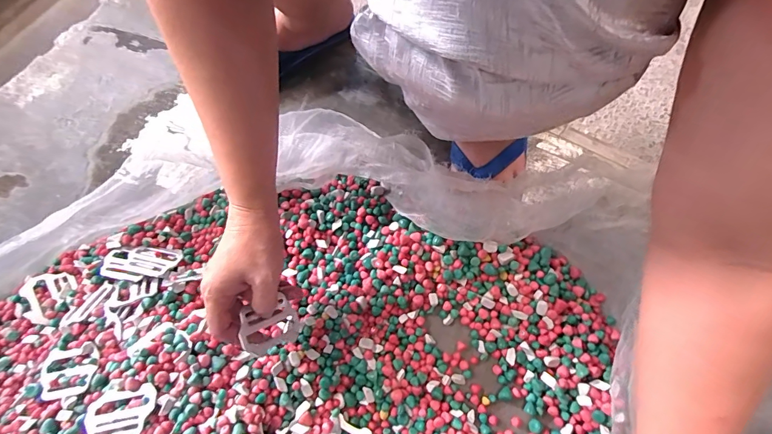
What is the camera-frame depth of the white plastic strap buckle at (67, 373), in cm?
38.5
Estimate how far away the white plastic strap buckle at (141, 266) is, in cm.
45.3
